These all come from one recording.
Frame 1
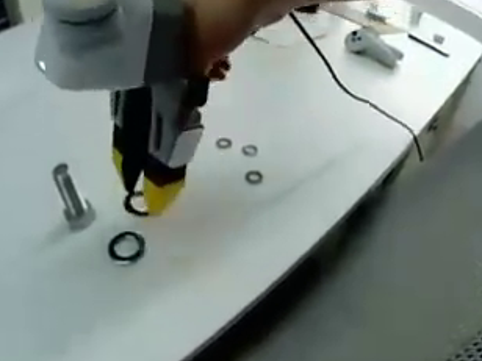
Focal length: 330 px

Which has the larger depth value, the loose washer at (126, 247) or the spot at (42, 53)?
loose washer at (126, 247)
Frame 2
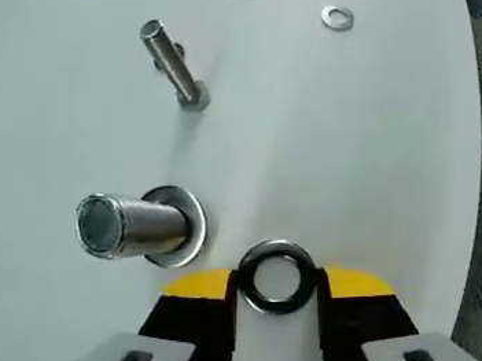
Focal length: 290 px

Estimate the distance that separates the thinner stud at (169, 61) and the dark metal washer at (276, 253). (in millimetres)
93
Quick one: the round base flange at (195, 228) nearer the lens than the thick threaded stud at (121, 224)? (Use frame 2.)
Nope
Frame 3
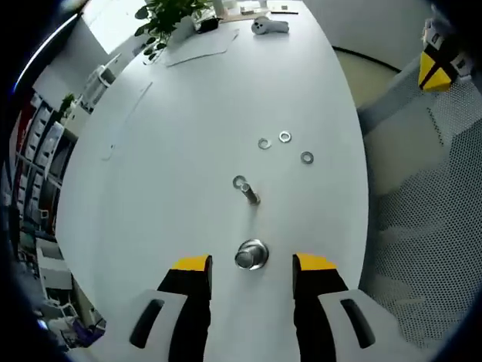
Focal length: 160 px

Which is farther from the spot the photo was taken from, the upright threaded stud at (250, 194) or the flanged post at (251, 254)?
upright threaded stud
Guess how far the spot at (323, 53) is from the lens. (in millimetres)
300
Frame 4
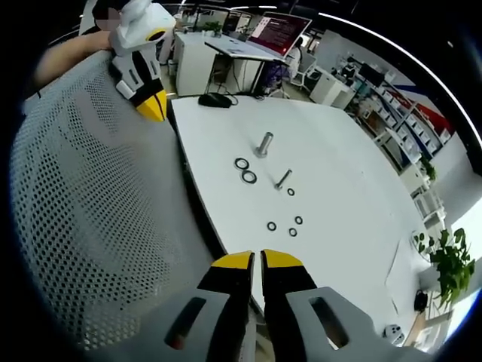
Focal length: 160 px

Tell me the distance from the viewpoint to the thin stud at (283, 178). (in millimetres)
329
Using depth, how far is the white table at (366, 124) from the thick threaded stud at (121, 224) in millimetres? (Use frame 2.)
119
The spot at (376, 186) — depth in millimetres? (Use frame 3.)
188
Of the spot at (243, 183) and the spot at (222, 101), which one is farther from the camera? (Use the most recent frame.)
spot at (222, 101)
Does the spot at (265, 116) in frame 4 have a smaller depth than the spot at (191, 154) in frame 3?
Nope
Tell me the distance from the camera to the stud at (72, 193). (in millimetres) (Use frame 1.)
275
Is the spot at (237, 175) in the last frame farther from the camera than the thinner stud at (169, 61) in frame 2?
Yep
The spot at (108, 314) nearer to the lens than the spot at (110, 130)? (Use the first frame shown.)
Yep
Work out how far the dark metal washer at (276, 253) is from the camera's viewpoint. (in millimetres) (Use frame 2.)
127
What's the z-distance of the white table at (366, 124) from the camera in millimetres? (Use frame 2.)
133
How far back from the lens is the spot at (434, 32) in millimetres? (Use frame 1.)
1139
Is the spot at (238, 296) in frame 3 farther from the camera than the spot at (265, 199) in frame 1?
Nope
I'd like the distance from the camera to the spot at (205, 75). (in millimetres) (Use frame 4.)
1742
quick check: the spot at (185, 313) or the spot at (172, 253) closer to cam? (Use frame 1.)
spot at (185, 313)
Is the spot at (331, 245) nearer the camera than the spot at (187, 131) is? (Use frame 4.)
Yep
